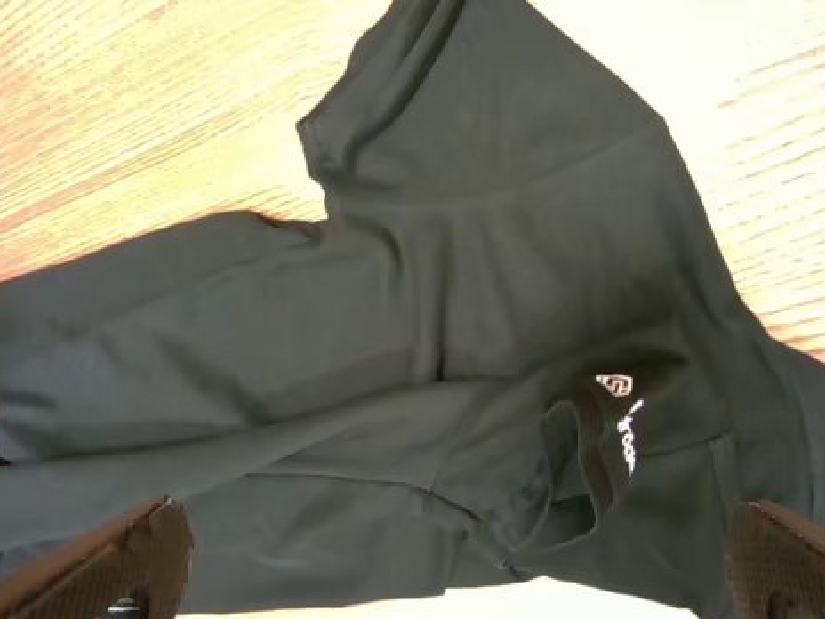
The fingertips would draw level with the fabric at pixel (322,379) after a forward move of 25.3 centimetres.
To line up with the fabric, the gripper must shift left.
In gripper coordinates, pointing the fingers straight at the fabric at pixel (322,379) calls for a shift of 8.9 centimetres to the left and 12.2 centimetres down.
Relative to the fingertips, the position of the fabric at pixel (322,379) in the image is higher.
